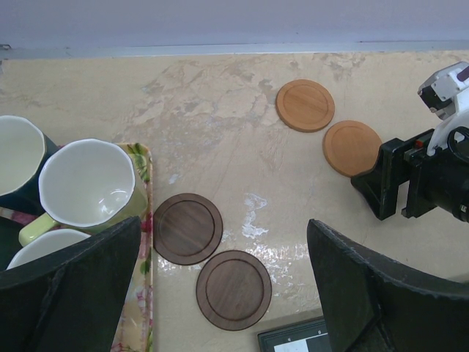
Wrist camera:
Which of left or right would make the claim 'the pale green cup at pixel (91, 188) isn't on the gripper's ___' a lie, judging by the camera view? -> left
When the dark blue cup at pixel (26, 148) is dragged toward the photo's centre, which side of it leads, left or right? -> right
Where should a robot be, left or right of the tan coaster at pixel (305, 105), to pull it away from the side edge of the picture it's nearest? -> left
